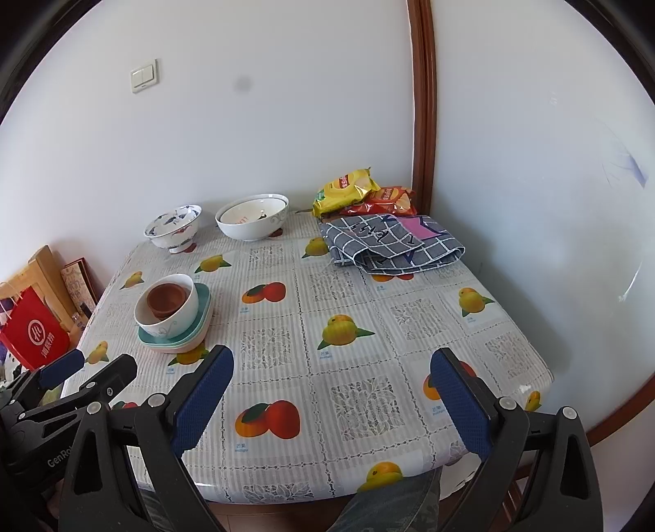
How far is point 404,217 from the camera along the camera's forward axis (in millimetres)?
584

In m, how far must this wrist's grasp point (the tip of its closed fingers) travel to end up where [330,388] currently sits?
0.209

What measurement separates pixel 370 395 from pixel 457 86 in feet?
2.472

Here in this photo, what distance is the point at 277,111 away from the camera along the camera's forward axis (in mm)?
582

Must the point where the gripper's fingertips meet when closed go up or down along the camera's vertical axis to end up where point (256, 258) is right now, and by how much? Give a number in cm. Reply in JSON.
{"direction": "up", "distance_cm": 8.2}

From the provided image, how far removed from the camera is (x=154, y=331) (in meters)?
0.309

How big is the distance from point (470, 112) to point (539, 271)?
16.73 inches

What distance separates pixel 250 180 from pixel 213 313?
1.442 feet

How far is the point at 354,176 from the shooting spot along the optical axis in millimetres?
627

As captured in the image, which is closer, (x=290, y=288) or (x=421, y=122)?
(x=290, y=288)

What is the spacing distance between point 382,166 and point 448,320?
56.5cm

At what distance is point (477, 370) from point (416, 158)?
675mm

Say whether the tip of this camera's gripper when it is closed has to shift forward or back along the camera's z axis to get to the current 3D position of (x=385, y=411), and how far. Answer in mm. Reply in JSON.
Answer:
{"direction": "forward", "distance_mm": 150}

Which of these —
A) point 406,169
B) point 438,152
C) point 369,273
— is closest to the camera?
point 369,273

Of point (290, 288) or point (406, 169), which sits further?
point (406, 169)

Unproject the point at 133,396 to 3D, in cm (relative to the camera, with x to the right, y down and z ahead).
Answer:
(-31.6, 18.7, 27.4)

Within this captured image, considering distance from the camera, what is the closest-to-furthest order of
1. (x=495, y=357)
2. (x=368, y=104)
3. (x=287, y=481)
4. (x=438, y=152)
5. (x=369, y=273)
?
(x=287, y=481)
(x=495, y=357)
(x=369, y=273)
(x=368, y=104)
(x=438, y=152)

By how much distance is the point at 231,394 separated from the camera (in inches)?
11.79

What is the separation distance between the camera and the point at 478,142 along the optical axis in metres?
0.490

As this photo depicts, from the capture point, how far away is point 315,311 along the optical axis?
0.421 metres

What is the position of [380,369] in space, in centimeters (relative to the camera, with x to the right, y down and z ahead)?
(6.5, 12.3, 32.6)

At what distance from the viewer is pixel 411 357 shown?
1.105 ft

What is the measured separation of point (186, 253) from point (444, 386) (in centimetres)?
67.7

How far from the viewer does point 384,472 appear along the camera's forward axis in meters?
0.219

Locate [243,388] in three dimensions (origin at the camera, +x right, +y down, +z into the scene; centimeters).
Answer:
(-12.2, 15.0, 30.8)

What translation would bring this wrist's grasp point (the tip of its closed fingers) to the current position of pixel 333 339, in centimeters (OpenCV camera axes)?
(0.1, 5.3, 24.3)

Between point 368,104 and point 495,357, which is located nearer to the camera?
point 495,357
